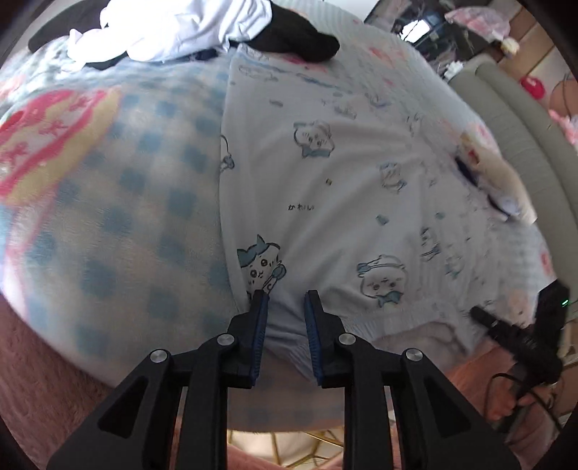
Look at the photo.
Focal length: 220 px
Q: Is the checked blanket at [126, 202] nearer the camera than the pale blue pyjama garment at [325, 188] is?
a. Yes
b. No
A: a
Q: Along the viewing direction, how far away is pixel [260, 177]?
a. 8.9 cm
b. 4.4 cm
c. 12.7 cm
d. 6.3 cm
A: c
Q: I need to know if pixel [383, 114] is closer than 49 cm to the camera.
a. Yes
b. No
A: a
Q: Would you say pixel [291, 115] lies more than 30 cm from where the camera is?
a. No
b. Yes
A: a
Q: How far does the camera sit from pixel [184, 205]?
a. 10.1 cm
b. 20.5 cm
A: a
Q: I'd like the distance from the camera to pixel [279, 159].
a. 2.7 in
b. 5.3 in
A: b
